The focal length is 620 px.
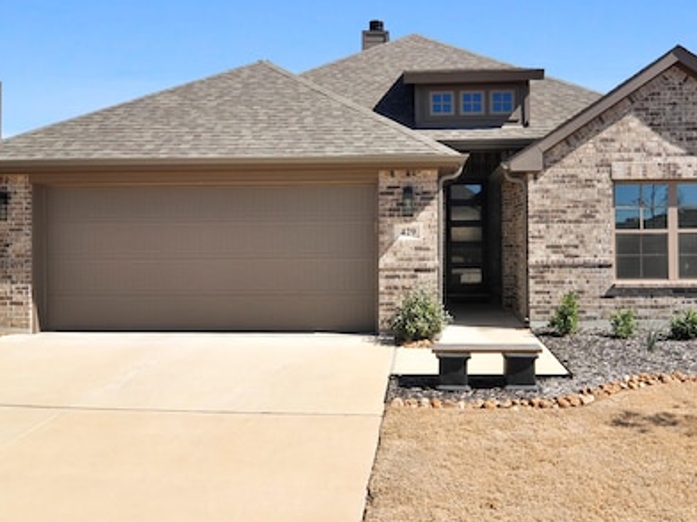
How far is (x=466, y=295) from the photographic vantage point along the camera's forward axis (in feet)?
48.1

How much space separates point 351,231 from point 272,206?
140 cm

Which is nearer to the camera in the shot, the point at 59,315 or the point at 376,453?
the point at 376,453

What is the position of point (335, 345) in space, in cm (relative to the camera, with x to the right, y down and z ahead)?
(-19, 128, 962)

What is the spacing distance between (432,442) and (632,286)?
6.64m

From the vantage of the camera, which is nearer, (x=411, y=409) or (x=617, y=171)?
(x=411, y=409)

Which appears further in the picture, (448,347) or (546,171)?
(546,171)

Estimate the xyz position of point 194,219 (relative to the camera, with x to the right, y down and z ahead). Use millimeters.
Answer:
(-2592, -724, 10812)

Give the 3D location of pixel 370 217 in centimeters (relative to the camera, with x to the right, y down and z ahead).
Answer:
(38, -74, 1038)

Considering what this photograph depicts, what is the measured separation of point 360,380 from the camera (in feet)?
24.6

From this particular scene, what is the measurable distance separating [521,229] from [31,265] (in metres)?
8.48

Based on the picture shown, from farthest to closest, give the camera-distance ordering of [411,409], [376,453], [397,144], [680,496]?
1. [397,144]
2. [411,409]
3. [376,453]
4. [680,496]

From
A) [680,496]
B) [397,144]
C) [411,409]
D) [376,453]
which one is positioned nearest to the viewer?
[680,496]

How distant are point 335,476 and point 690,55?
30.5 ft

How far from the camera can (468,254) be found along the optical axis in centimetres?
1453

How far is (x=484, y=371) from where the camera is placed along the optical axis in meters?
7.69

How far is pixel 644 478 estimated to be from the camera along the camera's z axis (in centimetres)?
443

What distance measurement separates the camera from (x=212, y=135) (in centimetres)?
1085

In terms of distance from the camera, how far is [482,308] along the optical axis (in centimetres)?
1332

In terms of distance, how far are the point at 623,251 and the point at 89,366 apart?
8565 millimetres

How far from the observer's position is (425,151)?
9715mm

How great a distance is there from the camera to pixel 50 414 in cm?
655

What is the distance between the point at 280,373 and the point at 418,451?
317cm
